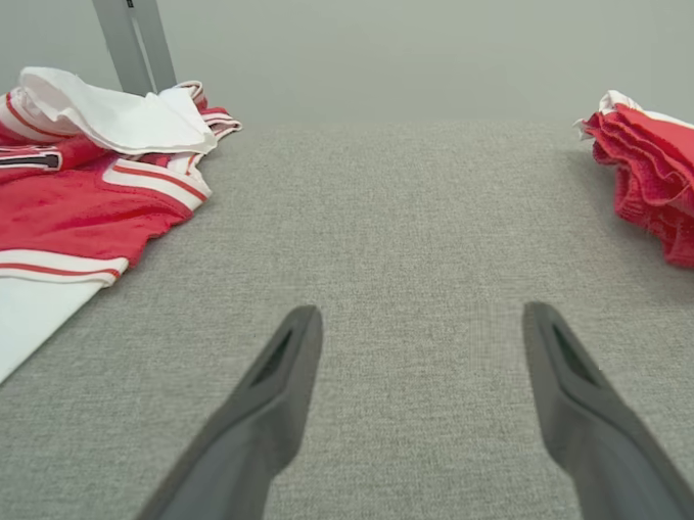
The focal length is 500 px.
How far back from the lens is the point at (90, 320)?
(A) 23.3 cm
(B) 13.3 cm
(A)
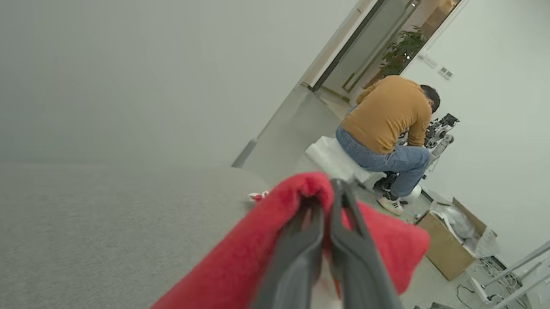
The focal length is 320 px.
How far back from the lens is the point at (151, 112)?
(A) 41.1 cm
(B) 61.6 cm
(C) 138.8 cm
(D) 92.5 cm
(D)
